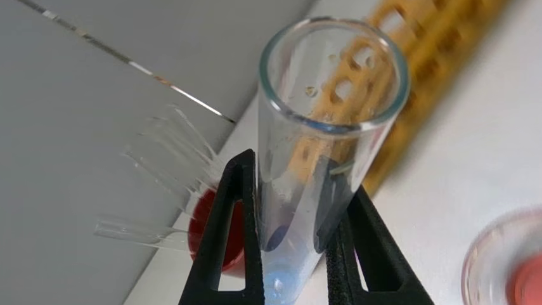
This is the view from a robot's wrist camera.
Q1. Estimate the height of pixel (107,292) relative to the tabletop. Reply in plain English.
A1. Its height is 0.026 metres.

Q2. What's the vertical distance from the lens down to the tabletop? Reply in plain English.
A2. The camera is at 0.317 metres.

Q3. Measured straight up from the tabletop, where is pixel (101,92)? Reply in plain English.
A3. It's 0.167 metres up.

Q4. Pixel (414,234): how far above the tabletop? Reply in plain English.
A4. Its height is 0.000 metres.

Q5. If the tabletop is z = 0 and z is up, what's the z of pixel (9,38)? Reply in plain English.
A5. It's 0.261 metres up.

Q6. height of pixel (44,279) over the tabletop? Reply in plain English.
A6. Its height is 0.114 metres.

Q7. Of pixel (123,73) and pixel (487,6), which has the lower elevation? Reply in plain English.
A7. It's pixel (487,6).

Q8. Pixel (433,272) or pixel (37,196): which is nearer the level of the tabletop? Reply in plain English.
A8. Pixel (433,272) is lower.

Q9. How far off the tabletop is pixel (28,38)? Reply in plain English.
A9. It's 0.248 metres up.

